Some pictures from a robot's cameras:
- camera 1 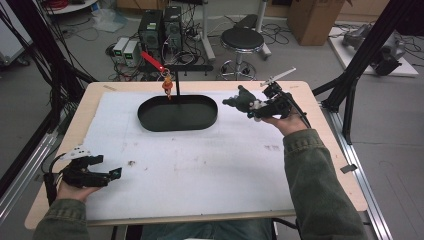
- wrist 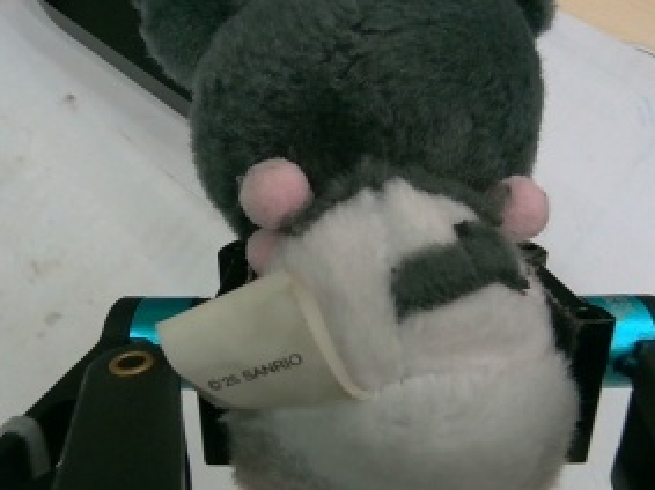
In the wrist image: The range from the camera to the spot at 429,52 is 6.8 centimeters.
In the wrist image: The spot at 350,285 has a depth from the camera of 6.4 centimeters.
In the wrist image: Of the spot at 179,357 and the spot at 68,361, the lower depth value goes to the spot at 179,357.
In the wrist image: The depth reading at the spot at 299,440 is 6.8 centimeters.
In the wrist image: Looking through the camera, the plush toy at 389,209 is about 6.5 centimeters away.
